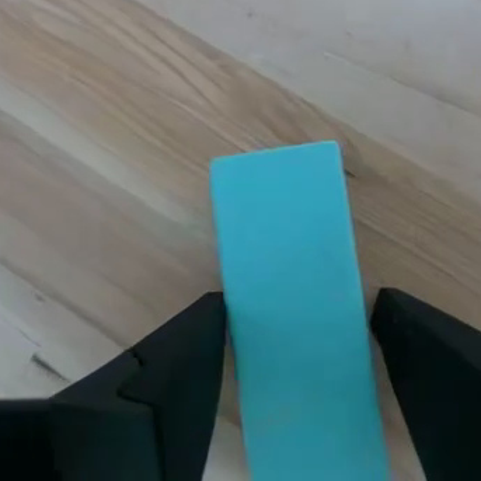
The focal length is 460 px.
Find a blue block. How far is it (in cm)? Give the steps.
Position in the image: (314, 438)
Endpoints: (231, 328), (364, 309)
Size in the image = sqrt((364 - 231)**2 + (328 - 309)**2) = 134 px
Physical size ~ 2.8 cm
Depth = focal length * physical size / size in the image = 460 * 2.8 / 134 = 9.6 cm
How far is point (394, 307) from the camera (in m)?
0.097
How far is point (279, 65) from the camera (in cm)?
10.7
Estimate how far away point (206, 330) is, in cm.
8.4
